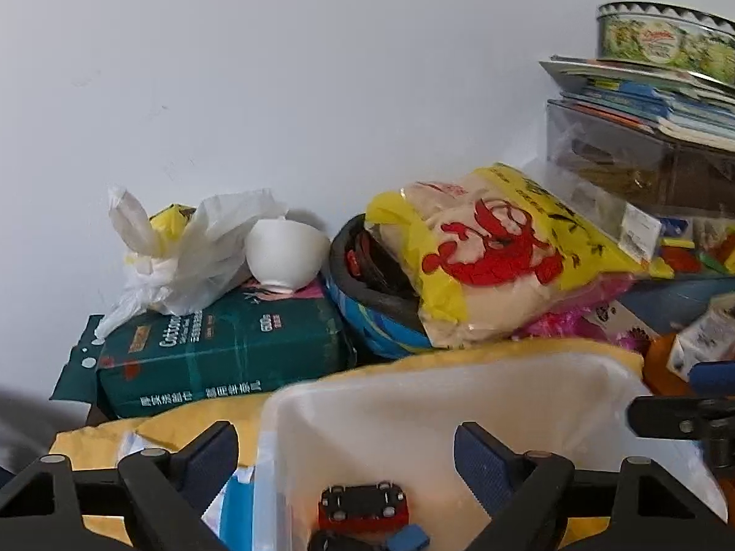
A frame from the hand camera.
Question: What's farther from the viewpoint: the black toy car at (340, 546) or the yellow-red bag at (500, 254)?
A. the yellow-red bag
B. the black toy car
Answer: A

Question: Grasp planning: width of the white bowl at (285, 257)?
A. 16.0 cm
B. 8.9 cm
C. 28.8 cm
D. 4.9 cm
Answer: B

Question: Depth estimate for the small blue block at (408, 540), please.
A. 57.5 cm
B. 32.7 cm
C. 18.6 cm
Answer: B

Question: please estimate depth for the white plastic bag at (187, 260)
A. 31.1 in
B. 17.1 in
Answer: B

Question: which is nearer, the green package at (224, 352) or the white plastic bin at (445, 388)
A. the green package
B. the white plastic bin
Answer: B

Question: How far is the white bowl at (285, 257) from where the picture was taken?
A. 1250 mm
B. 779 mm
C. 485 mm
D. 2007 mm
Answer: C

